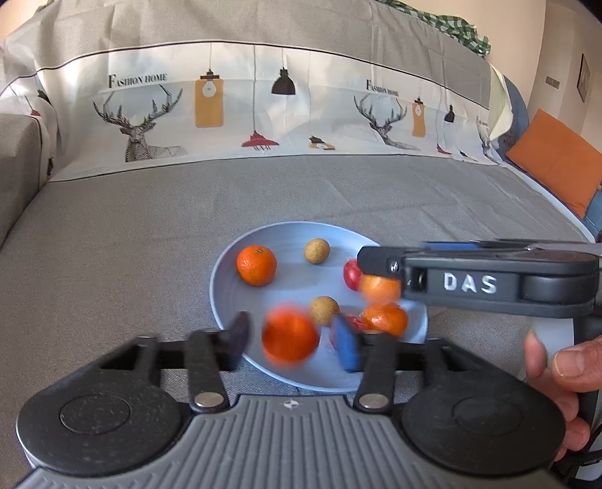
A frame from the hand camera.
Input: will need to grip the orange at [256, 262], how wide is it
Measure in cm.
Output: 3.8
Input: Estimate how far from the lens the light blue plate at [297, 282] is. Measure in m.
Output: 0.279
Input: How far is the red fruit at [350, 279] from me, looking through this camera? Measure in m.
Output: 0.272
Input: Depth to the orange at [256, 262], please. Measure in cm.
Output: 25.4
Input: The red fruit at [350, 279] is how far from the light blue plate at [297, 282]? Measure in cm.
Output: 5.2
